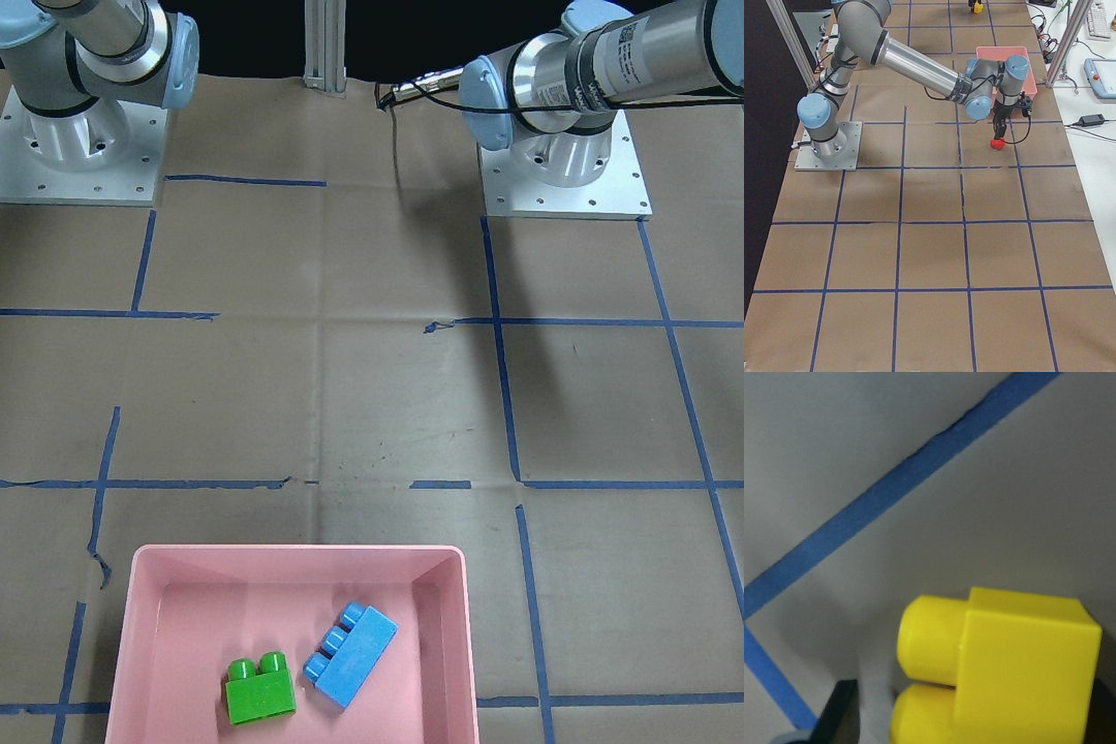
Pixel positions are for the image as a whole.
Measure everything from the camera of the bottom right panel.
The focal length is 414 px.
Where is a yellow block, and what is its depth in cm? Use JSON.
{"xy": [995, 674], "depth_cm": 11.2}
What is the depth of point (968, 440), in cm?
13.6
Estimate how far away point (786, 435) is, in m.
0.142
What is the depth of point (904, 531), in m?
0.142
